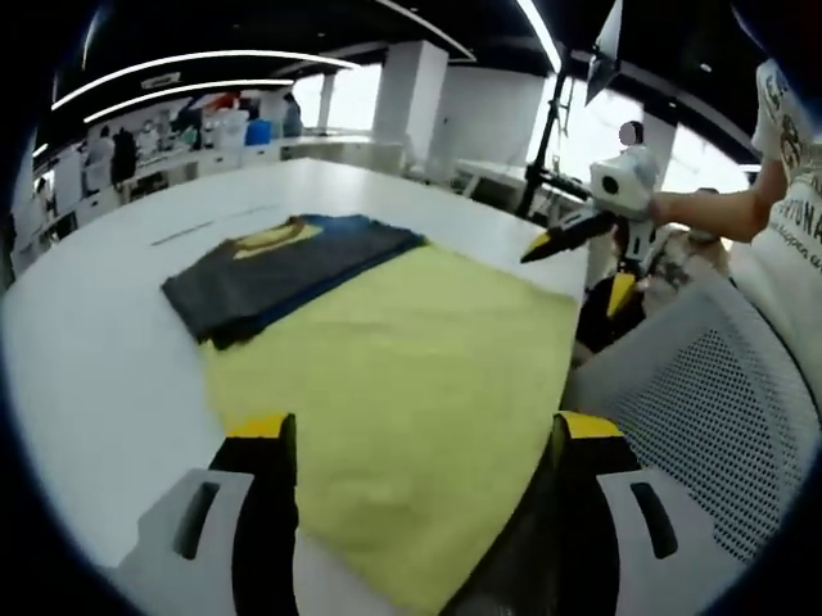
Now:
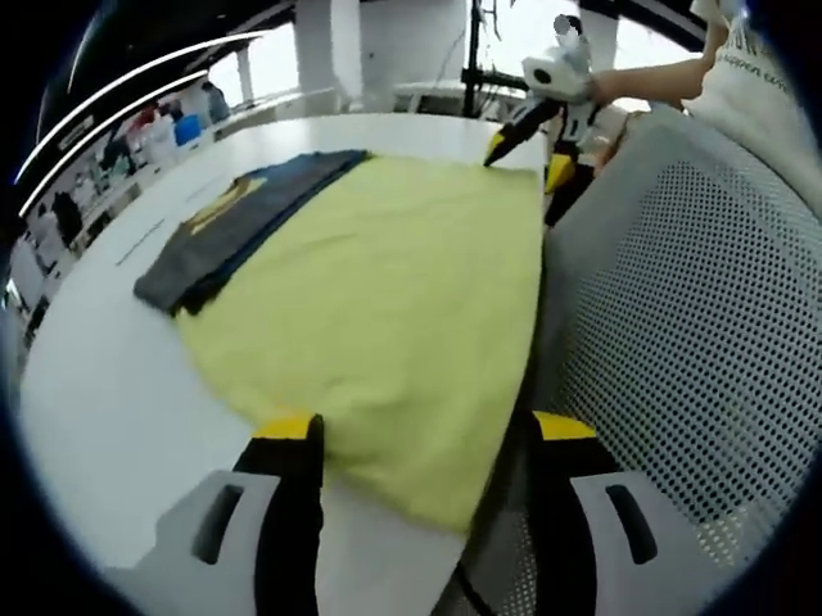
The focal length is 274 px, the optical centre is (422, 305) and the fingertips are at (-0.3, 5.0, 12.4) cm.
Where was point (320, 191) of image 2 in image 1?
[371, 268]
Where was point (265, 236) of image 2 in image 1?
[308, 298]
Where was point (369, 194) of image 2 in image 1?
[417, 286]
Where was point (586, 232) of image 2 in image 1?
[613, 379]
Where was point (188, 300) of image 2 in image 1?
[217, 334]
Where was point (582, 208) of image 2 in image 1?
[614, 354]
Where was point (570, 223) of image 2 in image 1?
[599, 367]
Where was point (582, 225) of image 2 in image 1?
[610, 371]
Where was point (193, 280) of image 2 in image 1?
[226, 316]
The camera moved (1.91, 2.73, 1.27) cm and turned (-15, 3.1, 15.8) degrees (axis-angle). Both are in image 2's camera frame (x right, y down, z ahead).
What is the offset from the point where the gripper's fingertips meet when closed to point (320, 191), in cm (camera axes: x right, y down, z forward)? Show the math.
Match in image 1: (371, 268)
Lens distortion: too large to triangulate
Depth by eye: about 27.6 cm
Right of the camera: about -11.5 cm
Down from the camera: about -12.8 cm
From the fingertips = (right, down, depth) - fingertips = (-11.5, -12.8, 27.6) - (-0.3, 5.0, 12.4) = (-11.2, -17.8, 15.2) cm
If I closed now, would that point be between the fingertips? no
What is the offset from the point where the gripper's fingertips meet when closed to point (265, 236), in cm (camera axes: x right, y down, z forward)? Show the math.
Match in image 1: (308, 298)
Lens distortion: too large to triangulate
Depth by eye: about 22.1 cm
Right of the camera: about -14.8 cm
Down from the camera: about -6.4 cm
From the fingertips = (right, down, depth) - fingertips = (-14.8, -6.4, 22.1) - (-0.3, 5.0, 12.4) = (-14.5, -11.4, 9.7) cm
If I closed now, would that point be between the fingertips? no
